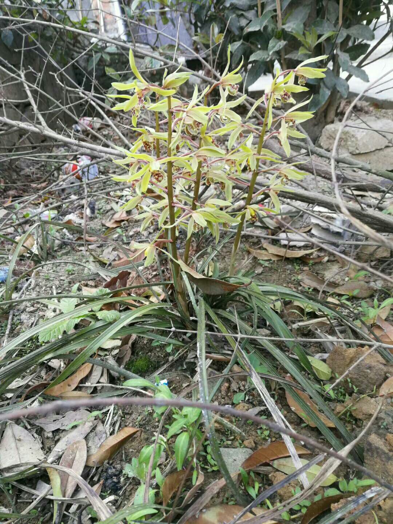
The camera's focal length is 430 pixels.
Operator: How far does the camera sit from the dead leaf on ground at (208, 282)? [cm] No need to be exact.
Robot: ~64cm
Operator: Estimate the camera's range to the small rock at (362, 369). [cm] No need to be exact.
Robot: ~62cm
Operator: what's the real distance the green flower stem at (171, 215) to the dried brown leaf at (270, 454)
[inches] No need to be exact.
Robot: ~14in
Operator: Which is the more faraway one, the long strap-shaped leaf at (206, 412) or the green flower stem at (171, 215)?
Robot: the green flower stem
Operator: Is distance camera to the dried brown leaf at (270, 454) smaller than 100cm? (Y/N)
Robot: Y
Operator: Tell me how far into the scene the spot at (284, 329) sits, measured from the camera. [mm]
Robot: ~666mm
